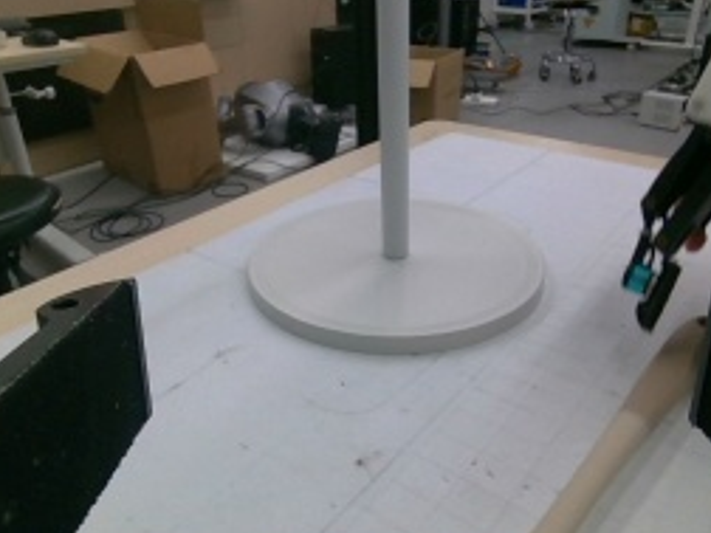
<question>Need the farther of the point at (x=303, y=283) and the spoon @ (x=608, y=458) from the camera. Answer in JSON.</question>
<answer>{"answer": "point at (x=303, y=283)"}</answer>
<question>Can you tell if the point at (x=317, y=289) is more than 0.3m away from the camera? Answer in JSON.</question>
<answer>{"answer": true}</answer>
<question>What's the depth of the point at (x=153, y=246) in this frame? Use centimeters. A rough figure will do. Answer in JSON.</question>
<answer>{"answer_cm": 50}</answer>
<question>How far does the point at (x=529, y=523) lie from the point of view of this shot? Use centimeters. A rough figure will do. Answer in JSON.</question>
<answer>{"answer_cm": 25}</answer>
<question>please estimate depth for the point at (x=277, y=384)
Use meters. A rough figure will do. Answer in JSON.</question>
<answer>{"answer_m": 0.34}</answer>
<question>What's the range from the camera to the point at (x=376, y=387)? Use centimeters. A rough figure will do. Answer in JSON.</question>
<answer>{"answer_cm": 33}</answer>
